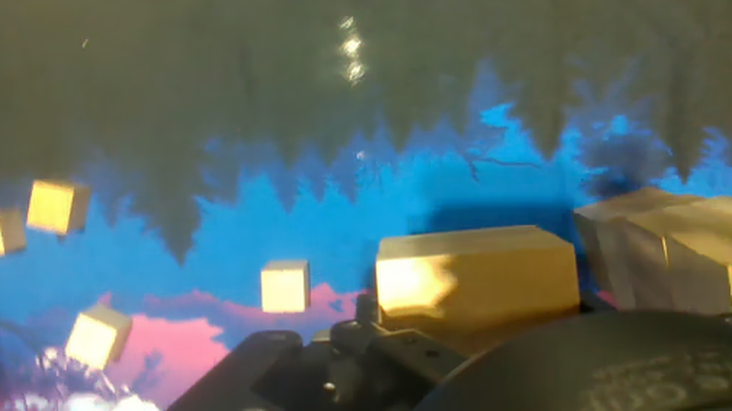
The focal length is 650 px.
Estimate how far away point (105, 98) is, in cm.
48.6
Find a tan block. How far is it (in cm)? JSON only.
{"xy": [102, 326], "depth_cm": 46.5}
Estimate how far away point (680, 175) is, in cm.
47.9
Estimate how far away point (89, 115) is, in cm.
48.7
